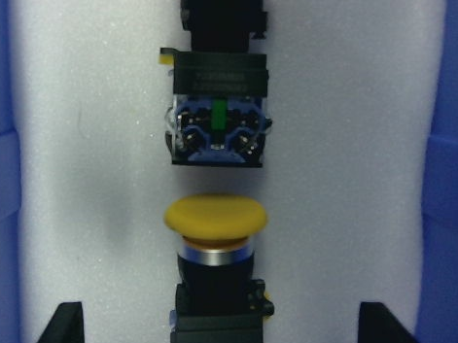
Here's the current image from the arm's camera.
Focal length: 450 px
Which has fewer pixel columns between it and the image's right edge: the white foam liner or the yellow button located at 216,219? the white foam liner
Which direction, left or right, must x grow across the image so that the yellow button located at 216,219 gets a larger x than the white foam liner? left
